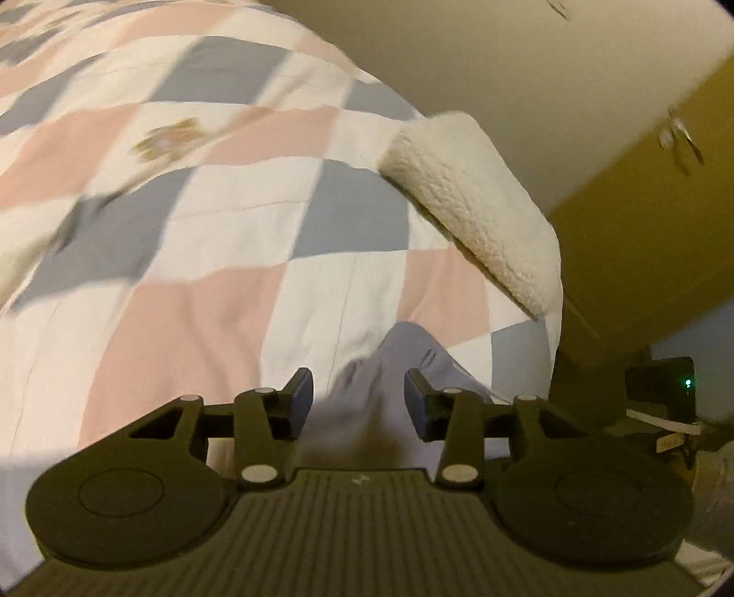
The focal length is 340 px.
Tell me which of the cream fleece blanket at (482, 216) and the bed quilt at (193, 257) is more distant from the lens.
cream fleece blanket
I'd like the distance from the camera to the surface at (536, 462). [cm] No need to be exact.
6
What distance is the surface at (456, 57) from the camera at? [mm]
1067
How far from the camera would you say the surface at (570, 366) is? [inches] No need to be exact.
56
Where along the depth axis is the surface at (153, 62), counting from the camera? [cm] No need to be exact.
29
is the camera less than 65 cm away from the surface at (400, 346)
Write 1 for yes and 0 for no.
1
